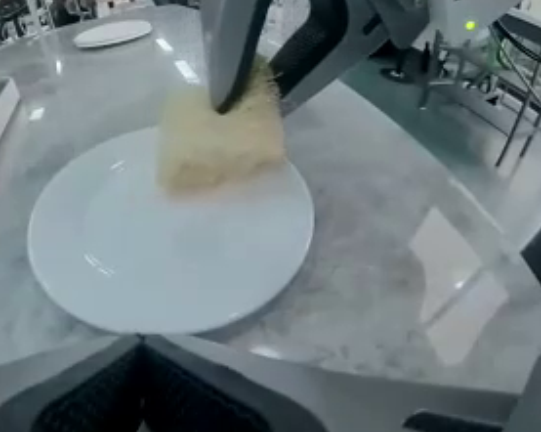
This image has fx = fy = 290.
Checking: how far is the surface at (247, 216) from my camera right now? 15.5 centimetres
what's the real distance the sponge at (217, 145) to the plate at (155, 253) 6.5 centimetres
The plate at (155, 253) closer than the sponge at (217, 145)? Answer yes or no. yes
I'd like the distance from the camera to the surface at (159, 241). 13.7 centimetres
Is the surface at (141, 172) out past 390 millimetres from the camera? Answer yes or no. no
